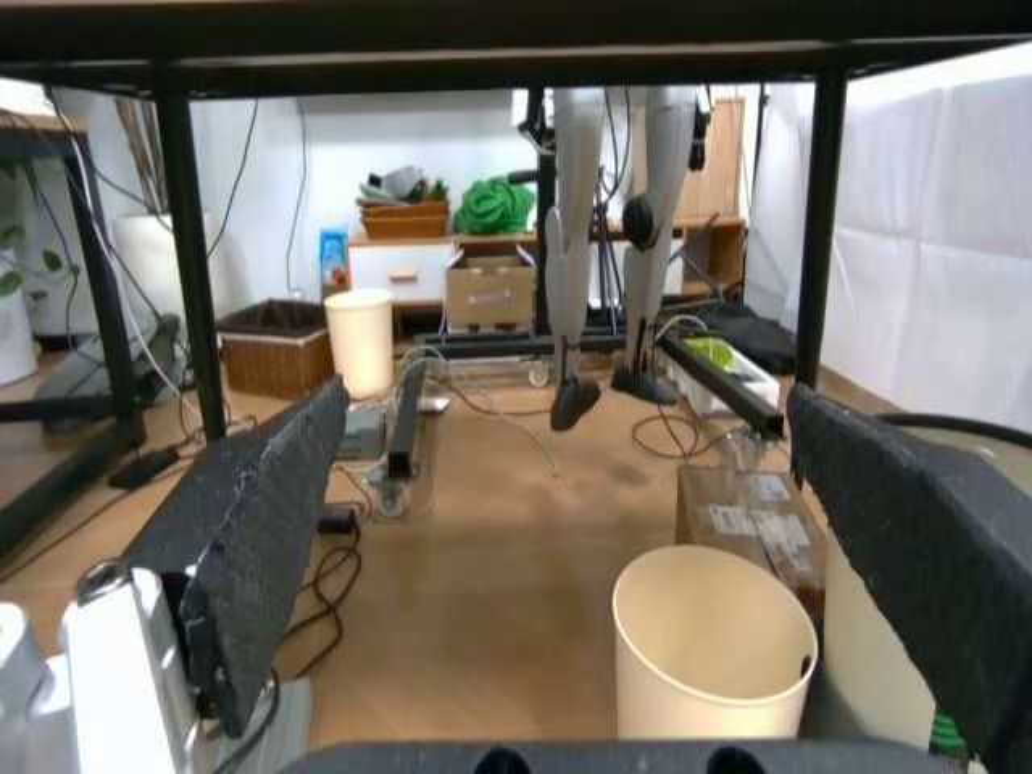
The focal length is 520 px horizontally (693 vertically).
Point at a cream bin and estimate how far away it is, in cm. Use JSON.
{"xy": [710, 647], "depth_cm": 73.2}
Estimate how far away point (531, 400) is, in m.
1.92
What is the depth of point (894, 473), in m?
0.09
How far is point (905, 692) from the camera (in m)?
0.48
